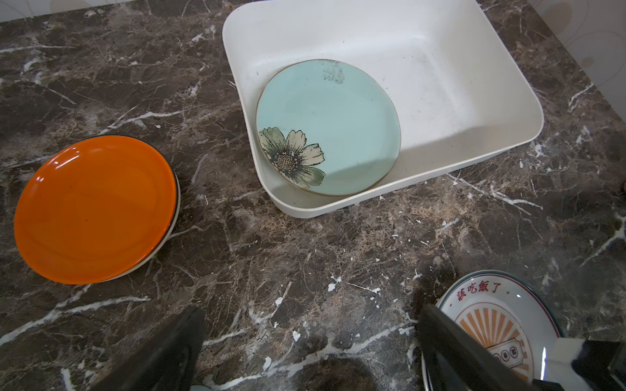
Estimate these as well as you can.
Point to the plastic bin, then give the depth in metres.
(x=305, y=211), 0.21 m

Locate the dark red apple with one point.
I don't see any dark red apple in this image.

Locate the orange plate and estimate the distance from the camera (metres).
(x=95, y=209), 0.24 m

Locate a mint flower plate with one point.
(x=332, y=124)

